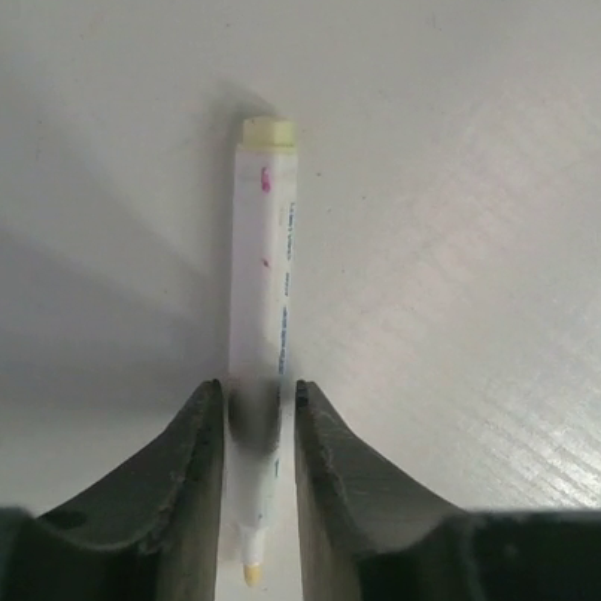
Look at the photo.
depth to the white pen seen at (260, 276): 13.9 cm
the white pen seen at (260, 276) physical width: 1.4 cm
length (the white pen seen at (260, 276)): 11.3 cm
